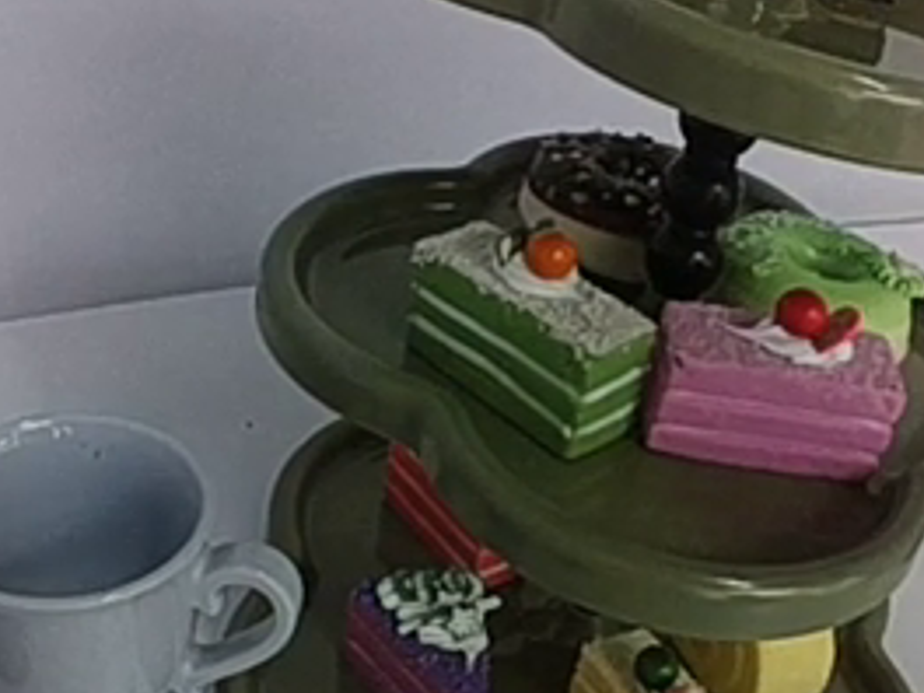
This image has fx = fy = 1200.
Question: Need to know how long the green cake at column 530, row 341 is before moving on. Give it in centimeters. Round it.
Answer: 7 centimeters.

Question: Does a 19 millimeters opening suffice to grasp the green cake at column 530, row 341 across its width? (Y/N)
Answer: N.

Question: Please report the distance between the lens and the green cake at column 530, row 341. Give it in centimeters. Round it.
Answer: 30 centimeters.

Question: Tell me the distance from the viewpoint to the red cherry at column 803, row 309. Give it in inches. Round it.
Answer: 12 inches.

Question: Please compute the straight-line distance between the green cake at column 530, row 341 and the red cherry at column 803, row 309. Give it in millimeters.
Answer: 71 millimeters.

